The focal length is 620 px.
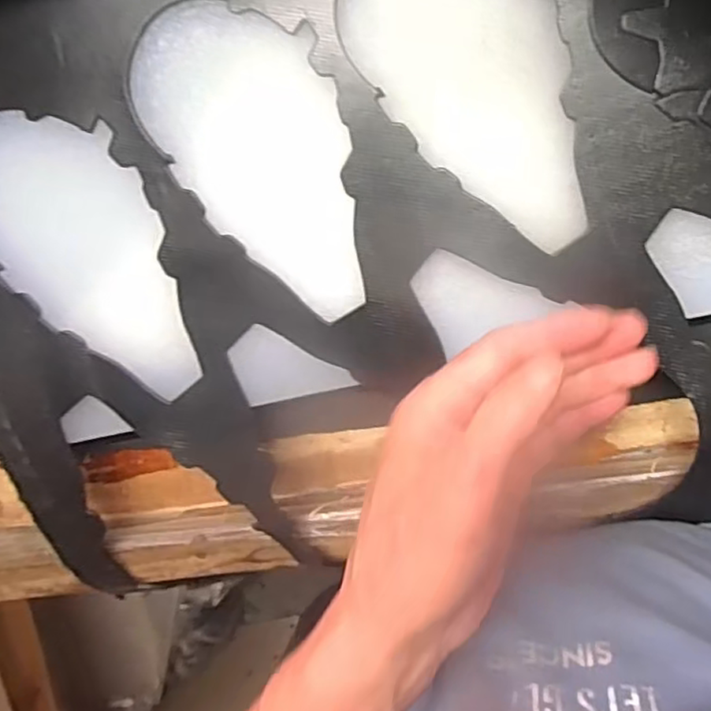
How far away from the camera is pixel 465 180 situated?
0.304 metres

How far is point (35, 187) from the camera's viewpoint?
1.187ft

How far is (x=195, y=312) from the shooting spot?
359 millimetres

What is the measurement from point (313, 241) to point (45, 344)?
0.527 ft

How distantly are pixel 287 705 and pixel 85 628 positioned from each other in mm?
1203

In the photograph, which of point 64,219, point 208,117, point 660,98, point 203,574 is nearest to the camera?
point 660,98

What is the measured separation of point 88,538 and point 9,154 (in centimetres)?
21.8

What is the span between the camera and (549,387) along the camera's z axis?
0.726 feet

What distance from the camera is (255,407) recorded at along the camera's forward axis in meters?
0.365

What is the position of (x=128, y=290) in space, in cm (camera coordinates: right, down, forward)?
(-11.8, -3.9, 36.5)

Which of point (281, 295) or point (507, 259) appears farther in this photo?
point (281, 295)

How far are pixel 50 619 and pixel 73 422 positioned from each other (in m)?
1.051

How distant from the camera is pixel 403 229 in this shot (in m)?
0.320

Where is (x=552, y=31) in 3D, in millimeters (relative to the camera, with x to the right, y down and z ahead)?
(96, -159, 274)

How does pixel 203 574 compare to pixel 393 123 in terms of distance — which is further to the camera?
pixel 203 574

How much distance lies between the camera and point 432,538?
219 millimetres

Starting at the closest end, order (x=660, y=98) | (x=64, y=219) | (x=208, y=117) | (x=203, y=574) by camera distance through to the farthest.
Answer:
(x=660, y=98) < (x=208, y=117) < (x=64, y=219) < (x=203, y=574)

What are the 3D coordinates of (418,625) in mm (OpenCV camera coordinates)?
(24, 89, 227)

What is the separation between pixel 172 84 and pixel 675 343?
29.3 cm

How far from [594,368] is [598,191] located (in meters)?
0.094

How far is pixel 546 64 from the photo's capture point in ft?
0.916

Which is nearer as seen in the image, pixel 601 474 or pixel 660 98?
pixel 660 98

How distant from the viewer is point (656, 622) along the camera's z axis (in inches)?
10.78
